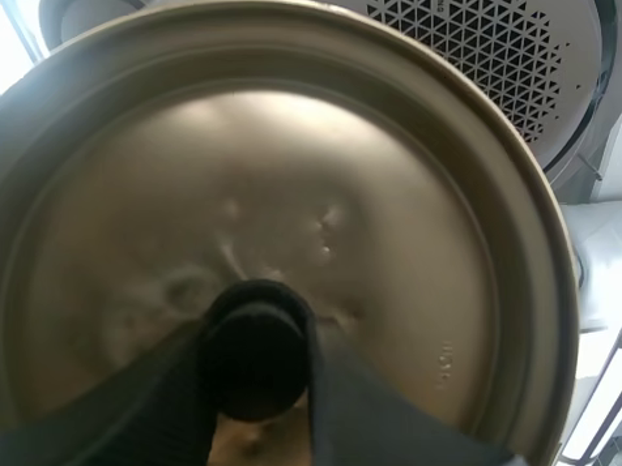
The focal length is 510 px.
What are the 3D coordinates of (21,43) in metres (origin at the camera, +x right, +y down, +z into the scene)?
(-0.710, -0.466, 1.247)

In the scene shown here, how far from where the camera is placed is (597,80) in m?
1.23

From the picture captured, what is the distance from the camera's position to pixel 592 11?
3.512 feet

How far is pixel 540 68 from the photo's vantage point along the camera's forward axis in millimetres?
1158

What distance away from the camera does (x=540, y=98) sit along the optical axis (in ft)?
3.99

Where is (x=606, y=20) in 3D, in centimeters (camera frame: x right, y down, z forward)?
(67.7, -48.8, 112.2)

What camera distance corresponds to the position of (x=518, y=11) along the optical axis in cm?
105.4

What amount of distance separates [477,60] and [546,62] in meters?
0.17

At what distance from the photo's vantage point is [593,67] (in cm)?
117.7

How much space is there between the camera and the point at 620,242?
7.020 ft

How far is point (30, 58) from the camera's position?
1.28 meters

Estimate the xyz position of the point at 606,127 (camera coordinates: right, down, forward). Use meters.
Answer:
(0.804, -0.288, 1.342)

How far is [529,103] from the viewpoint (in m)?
1.23
